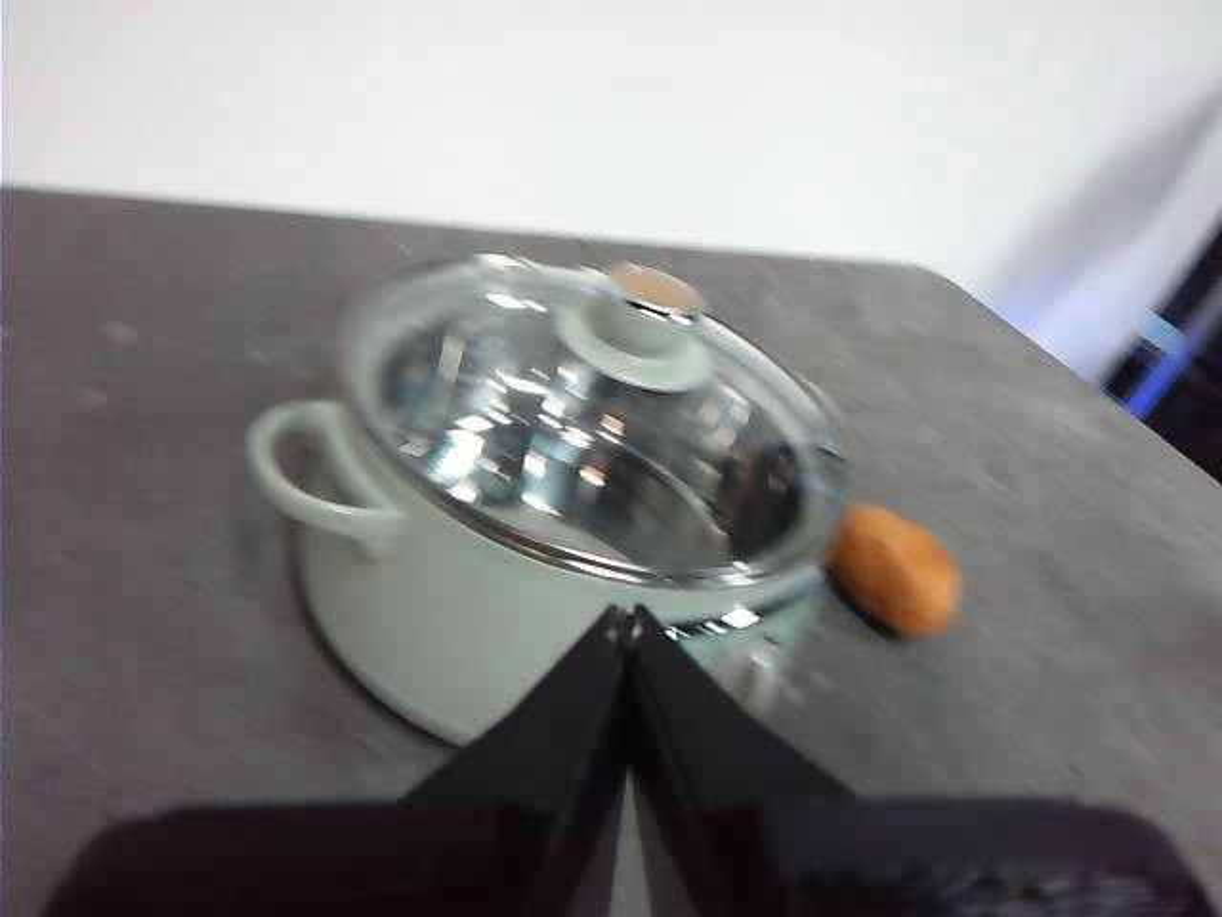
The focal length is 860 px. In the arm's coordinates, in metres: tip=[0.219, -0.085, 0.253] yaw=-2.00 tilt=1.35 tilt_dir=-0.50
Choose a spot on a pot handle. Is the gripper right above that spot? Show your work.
Pot handle: pixel (375, 524)
Where the gripper would land: below the picture
Gap right in the picture ≈ -0.058 m
Gap up in the picture ≈ 0.153 m
Picture right, in the arm's axes = (cos(yaw), sin(yaw)) = (cos(-2.00), sin(-2.00)) = (-0.416, -0.909)
Picture up, in the arm's axes = (-sin(yaw), cos(yaw)) = (0.909, -0.416)
Move = gap right × picture right + gap up × picture up = -0.058 × (-0.416, -0.909) + 0.153 × (0.909, -0.416) = (0.163, -0.011) m
Target = tip + move = (0.219, -0.085) + (0.163, -0.011) = (0.382, -0.096) m
Length of the move = √(0.163² + (-0.011)²) = 0.163 m
Lined up (within 0.02 m)? 0.163 ≥ 0.02, so no
